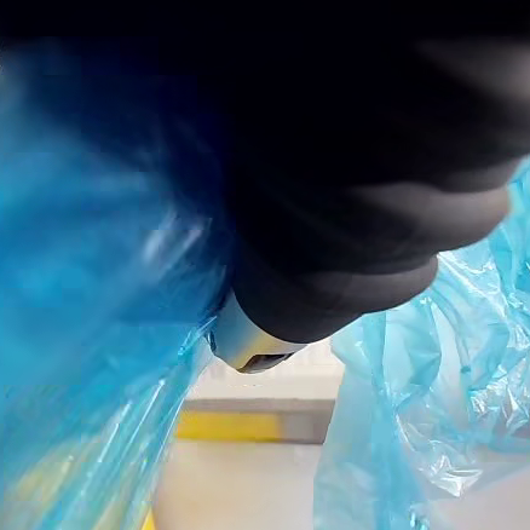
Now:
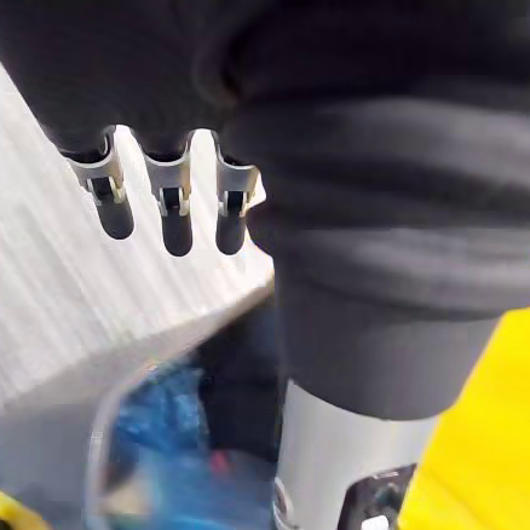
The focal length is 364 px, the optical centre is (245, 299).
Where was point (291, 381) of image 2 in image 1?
on the gripper
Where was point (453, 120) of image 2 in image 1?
moved
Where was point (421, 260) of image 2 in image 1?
moved
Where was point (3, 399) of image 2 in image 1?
out of view
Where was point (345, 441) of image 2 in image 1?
moved
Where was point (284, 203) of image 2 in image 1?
on the gripper
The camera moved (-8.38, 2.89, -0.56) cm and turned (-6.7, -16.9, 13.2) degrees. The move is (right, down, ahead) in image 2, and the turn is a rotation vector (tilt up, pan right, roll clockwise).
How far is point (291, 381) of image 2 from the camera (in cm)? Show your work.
In image 1: it moves with the camera, so can't triangulate
Estimated depth ≈ 8.1 cm
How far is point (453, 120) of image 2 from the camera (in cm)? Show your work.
In image 1: it moved, so can't triangulate
Estimated depth ≈ 4.8 cm
